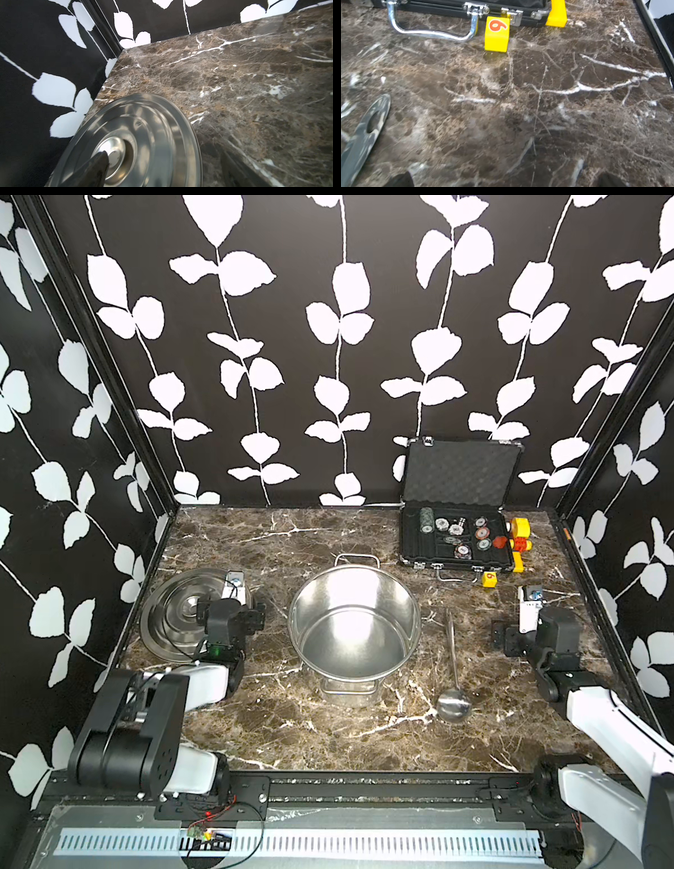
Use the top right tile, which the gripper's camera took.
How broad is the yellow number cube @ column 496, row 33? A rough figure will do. 3 centimeters
